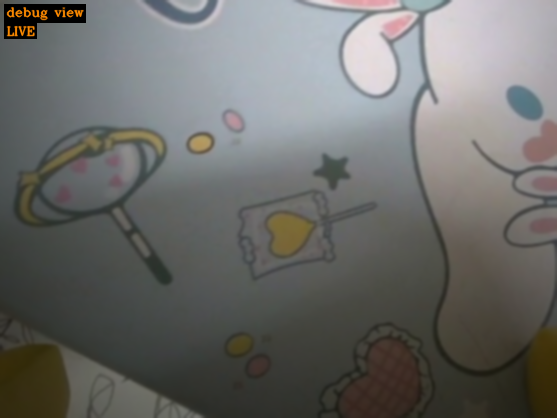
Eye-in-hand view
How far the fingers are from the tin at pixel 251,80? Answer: About 0.049 meters
